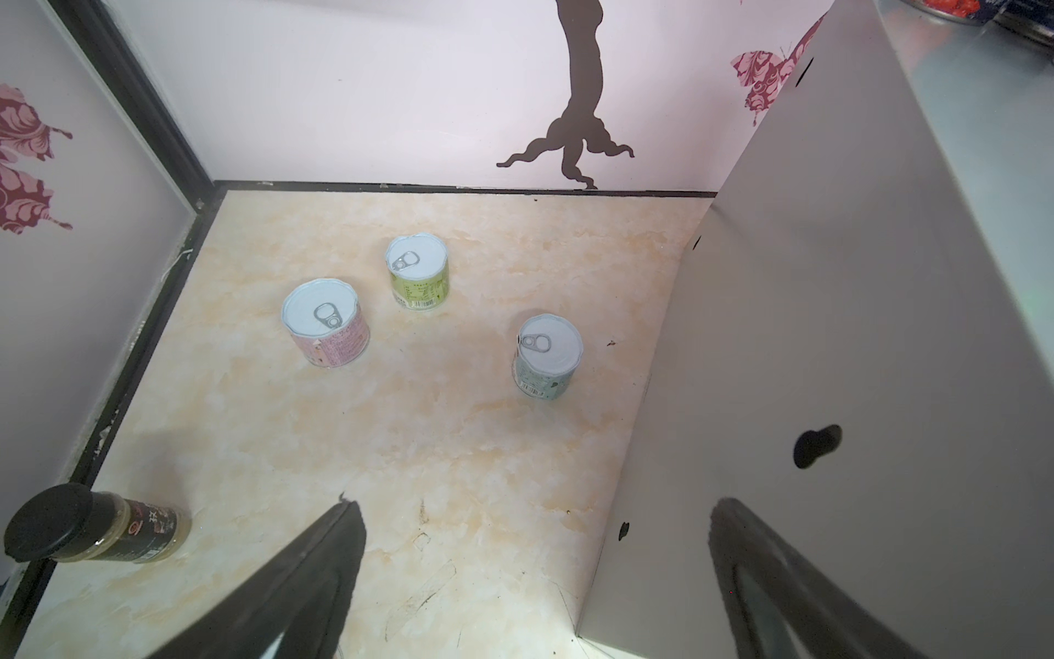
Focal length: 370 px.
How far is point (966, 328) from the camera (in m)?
0.102
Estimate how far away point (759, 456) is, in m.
0.171
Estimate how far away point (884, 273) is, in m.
0.140
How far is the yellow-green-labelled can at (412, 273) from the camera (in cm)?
43.4
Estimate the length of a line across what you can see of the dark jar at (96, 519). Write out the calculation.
True span ≈ 4.4 cm
Edge pixels: (96, 559), (97, 492)
Span in the image = √((97 − 96)² + (559 − 492)²) = 67 px
